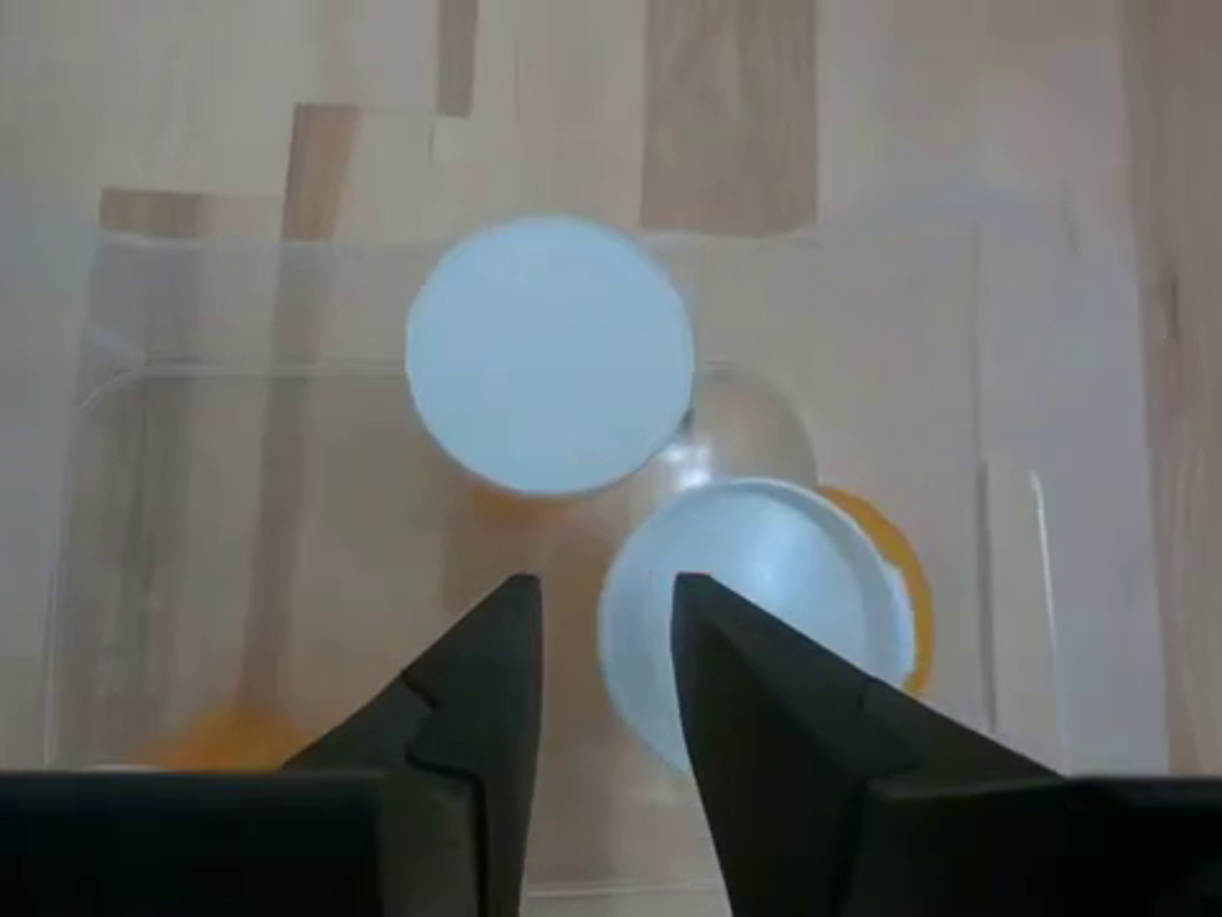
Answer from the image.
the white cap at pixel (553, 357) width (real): 0.04 m
